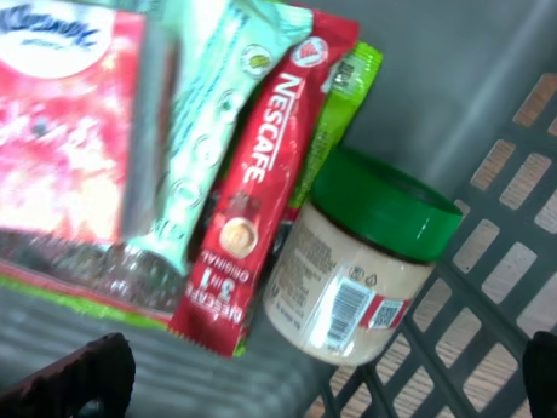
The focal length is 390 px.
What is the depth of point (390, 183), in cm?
16.0
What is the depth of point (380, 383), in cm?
20.4
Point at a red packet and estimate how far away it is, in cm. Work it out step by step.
Pixel: (210, 318)
Edges: (231, 167), (290, 189)
Size in pixels = √((290 − 231)² + (189 − 167)²) = 63 px
Physical size ≈ 2.8 cm
Depth = focal length × physical size / size in pixels = 390 × 2.8 / 63 = 17.3 cm
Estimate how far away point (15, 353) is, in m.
0.215
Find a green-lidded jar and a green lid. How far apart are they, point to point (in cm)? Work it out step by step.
Green-lidded jar: at (375, 225), depth ≈ 15.6 cm
Green lid: at (368, 195), depth ≈ 15.6 cm
Gap across the image ≈ 1.2 cm
Depth gap = 15.6 − 15.6 = 0.0 cm
Total distance = √(gap across the image² + depth gap²) = √(1.2² + 0.0²) = 1.2 cm
